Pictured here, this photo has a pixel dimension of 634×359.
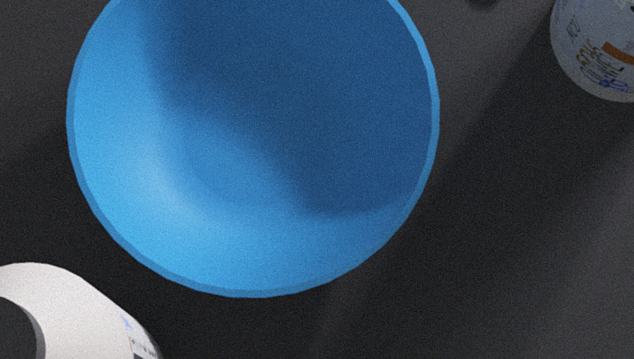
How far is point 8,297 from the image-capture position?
15.87 inches

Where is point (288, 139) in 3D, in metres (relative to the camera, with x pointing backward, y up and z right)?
(-0.567, 0.017, -0.012)

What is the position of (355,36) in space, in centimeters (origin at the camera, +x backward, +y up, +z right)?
(-56.2, 5.9, 1.6)

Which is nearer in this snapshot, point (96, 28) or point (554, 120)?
point (96, 28)

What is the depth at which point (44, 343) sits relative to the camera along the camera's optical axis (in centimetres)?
38.4

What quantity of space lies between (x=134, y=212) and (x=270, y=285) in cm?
6.5

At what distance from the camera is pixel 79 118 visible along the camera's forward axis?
535 millimetres

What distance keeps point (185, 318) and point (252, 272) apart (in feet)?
0.13

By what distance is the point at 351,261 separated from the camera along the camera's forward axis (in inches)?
20.47

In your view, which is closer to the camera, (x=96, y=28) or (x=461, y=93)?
(x=96, y=28)

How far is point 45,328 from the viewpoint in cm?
39.7

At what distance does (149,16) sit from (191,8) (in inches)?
0.72

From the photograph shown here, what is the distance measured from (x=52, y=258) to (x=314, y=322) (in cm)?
11.2

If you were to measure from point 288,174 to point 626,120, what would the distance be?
145mm

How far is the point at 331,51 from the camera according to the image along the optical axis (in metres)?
0.57

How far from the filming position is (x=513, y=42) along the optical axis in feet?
1.90

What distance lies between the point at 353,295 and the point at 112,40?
14.3 cm

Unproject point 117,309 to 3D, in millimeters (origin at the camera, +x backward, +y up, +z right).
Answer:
(-456, -44, -67)

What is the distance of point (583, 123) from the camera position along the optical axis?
1.881ft

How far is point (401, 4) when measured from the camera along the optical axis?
584mm
